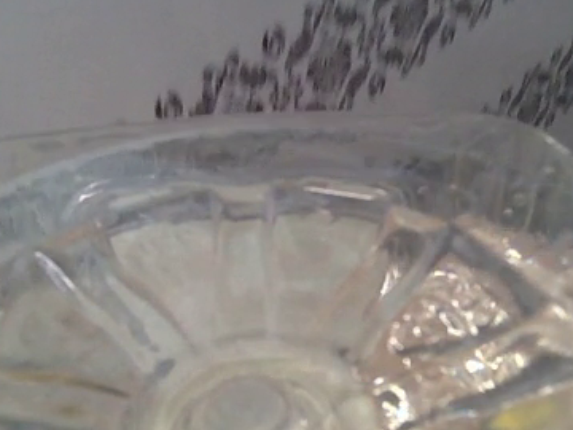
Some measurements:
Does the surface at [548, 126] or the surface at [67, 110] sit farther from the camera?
surface at [548, 126]

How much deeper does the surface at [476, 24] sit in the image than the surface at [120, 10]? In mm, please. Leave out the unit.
152

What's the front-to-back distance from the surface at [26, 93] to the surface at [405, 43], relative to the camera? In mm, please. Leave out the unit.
127

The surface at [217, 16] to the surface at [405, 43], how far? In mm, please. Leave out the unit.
128

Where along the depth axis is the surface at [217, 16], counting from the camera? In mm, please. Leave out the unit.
265

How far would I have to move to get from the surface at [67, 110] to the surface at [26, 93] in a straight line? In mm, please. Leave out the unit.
17

